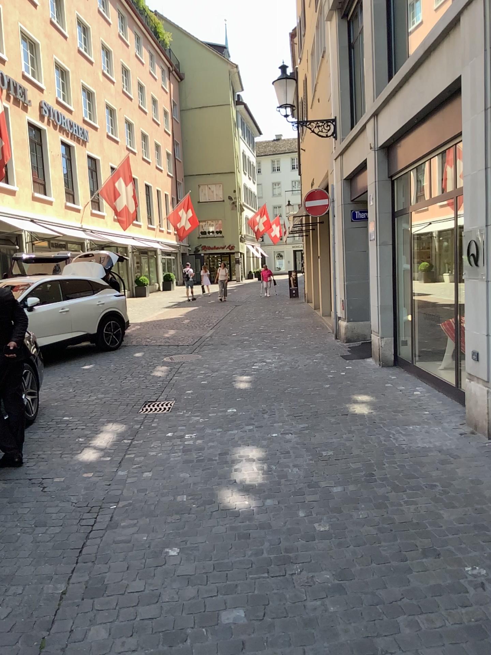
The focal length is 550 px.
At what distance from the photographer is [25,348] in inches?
195

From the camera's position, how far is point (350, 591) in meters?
2.61

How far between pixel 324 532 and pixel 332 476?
85cm

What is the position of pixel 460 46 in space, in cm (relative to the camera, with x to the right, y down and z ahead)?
(178, -233, 455)

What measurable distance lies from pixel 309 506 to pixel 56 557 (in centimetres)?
156

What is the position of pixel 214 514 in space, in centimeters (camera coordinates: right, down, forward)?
(-21, 122, 354)

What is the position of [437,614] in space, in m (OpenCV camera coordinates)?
(0.84, 1.27, 2.39)

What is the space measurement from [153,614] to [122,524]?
989 mm

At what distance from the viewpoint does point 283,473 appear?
13.6ft

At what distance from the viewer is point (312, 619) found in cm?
243

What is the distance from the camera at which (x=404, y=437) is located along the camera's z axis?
4711 millimetres

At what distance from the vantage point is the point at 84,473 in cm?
435

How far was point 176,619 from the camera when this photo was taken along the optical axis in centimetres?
251

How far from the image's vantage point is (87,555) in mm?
3119

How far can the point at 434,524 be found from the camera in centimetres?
318
